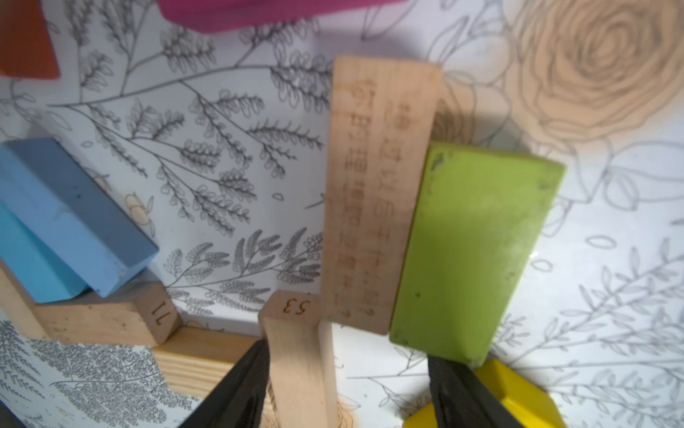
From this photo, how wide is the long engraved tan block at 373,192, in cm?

about 2.4 cm

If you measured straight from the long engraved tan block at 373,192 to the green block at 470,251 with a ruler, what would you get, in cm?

about 2.9 cm

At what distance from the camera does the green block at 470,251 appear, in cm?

about 6.2 cm

